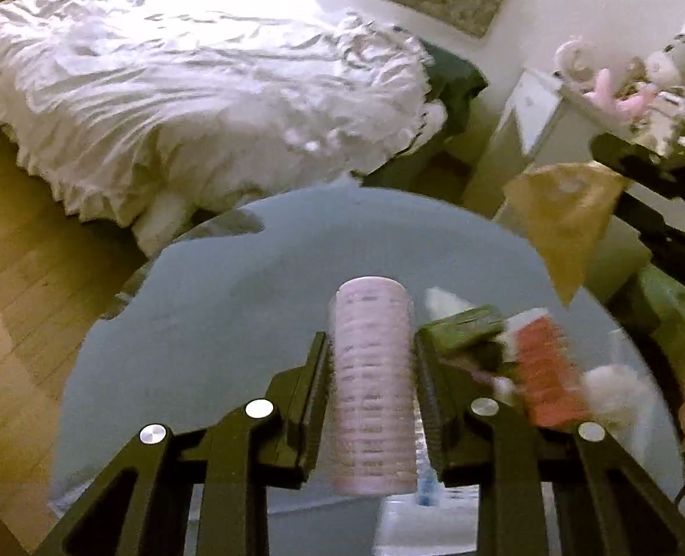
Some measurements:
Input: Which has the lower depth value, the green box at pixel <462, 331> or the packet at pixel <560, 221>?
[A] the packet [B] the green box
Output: [A]
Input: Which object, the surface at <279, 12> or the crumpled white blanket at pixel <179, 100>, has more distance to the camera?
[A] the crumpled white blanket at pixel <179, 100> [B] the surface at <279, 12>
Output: [B]
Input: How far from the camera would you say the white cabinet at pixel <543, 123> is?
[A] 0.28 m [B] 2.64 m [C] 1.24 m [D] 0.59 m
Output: [D]
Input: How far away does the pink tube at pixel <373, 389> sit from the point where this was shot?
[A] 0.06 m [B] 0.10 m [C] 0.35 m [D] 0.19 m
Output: [B]
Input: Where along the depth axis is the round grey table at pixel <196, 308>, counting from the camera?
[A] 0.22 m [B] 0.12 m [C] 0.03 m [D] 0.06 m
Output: [A]
